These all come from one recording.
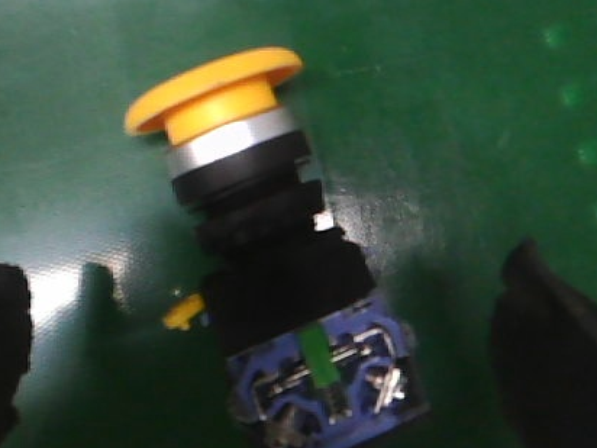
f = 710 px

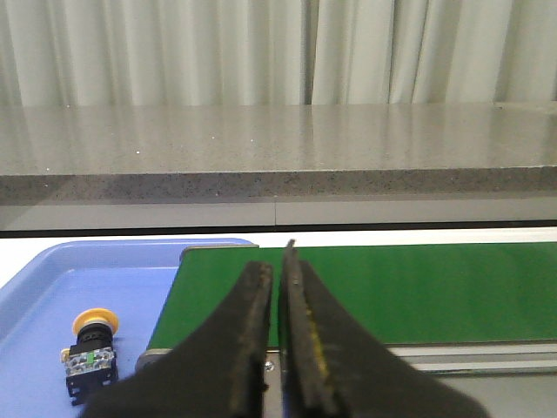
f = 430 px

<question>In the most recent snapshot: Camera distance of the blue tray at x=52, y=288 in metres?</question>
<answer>0.492 metres.</answer>
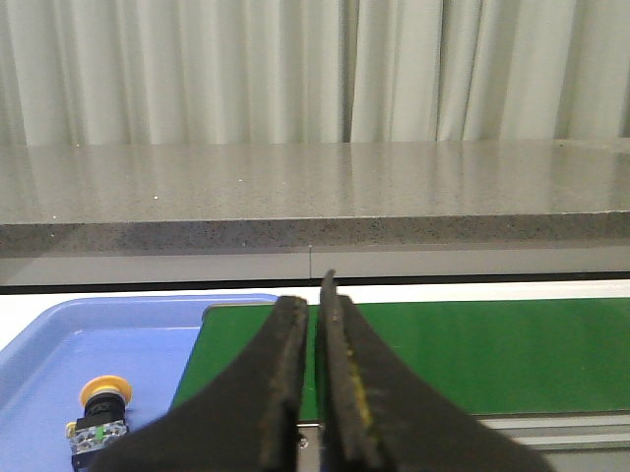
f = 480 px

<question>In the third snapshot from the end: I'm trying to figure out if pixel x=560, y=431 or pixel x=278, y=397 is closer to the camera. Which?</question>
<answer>Pixel x=560, y=431.</answer>
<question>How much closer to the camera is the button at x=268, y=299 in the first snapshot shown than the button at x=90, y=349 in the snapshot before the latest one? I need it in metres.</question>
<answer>0.210 metres.</answer>
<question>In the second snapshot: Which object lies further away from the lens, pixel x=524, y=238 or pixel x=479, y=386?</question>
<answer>Pixel x=524, y=238.</answer>
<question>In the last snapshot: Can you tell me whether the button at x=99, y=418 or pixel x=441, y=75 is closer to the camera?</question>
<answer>The button at x=99, y=418.</answer>
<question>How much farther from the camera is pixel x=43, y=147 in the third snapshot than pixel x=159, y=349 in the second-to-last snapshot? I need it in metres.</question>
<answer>0.760 metres.</answer>
